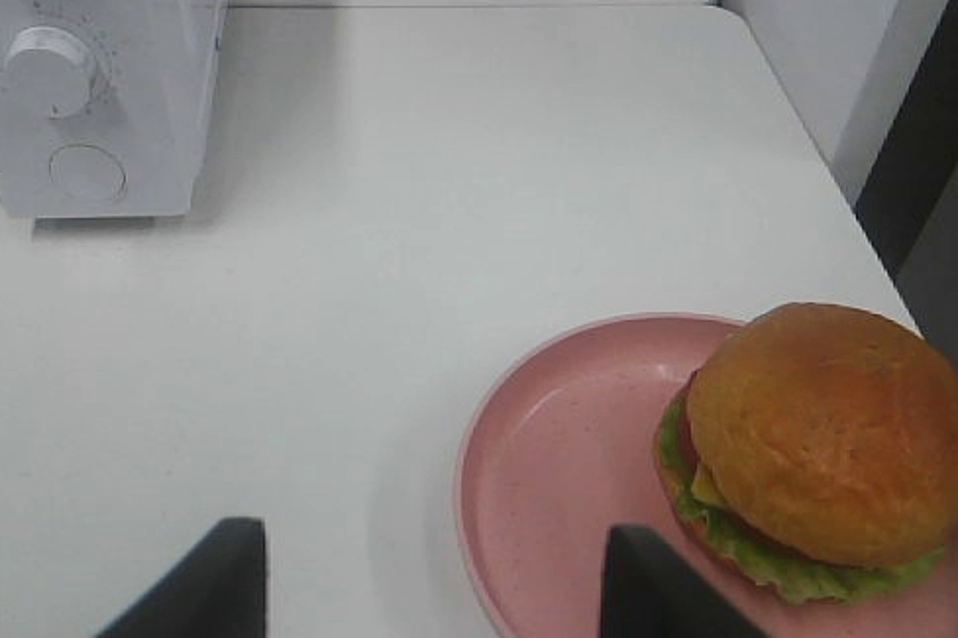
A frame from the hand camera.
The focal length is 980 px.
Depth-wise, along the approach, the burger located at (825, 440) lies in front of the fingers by 20cm.
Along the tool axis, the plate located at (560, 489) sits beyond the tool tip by 26cm.
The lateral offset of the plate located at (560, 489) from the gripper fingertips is 5cm to the right.
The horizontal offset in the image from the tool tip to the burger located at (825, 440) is 13cm to the right.
